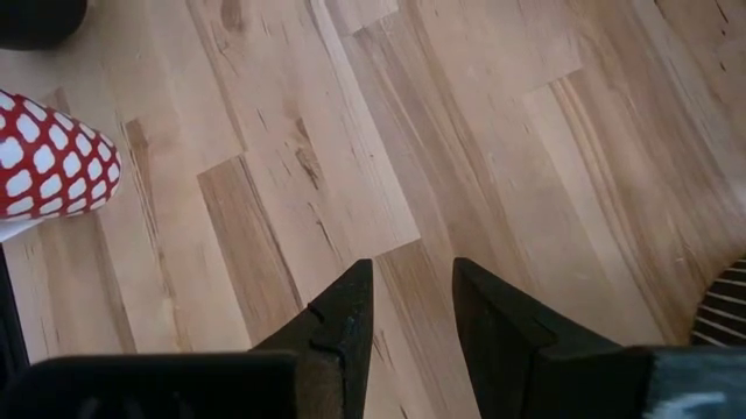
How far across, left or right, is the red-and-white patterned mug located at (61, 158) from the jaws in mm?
Left 210 mm.

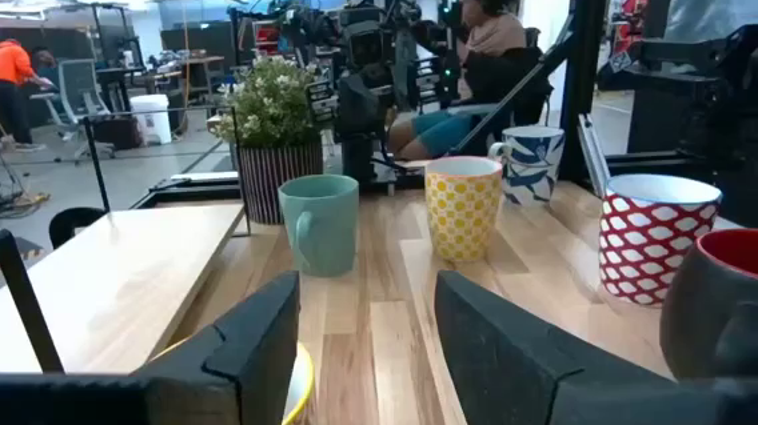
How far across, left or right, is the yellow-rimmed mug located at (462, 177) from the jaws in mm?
Right 124 mm.

